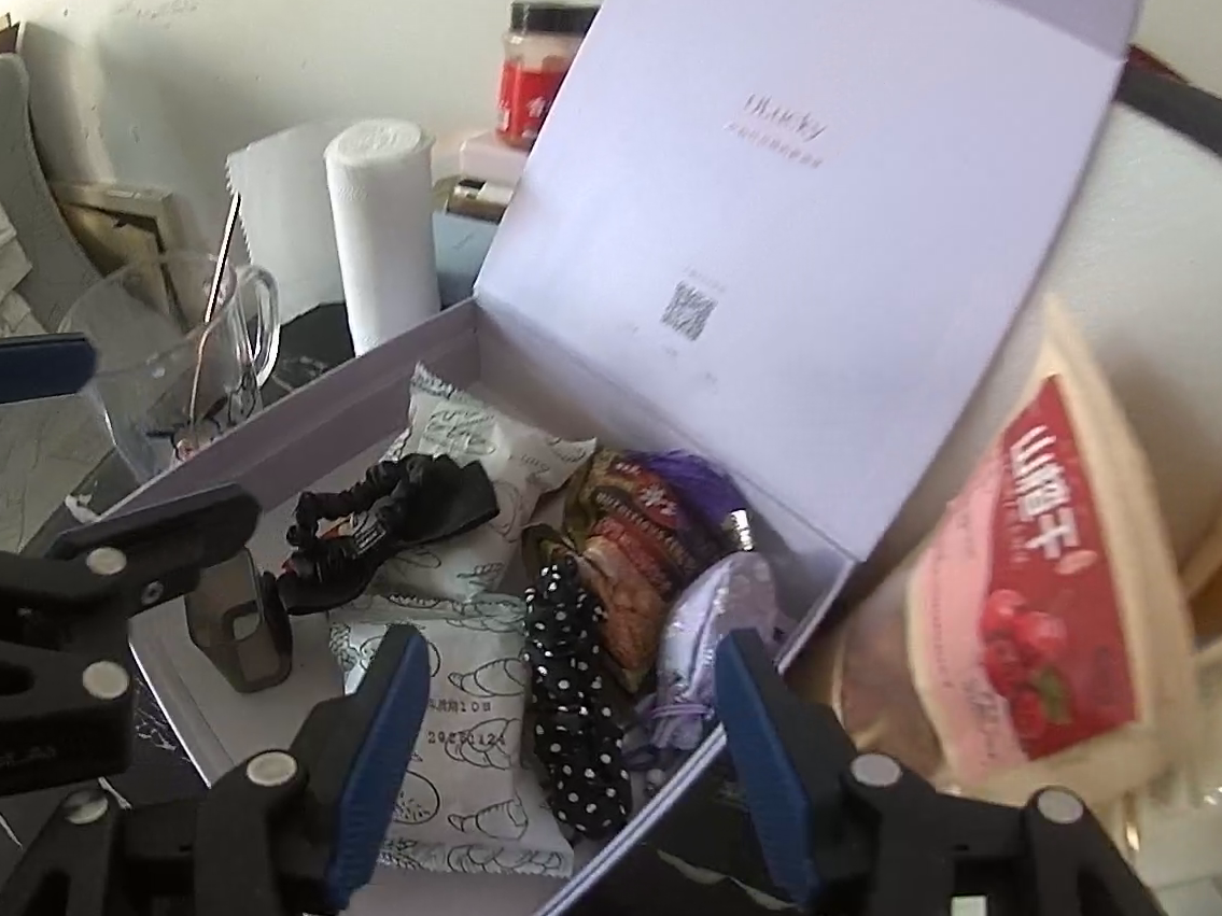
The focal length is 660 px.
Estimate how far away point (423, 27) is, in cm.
44.1
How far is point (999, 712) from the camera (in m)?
0.133
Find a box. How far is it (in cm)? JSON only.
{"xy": [803, 170], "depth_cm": 22.3}
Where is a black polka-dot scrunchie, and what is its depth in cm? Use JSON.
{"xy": [576, 729], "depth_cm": 20.7}
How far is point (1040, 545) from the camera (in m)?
0.136
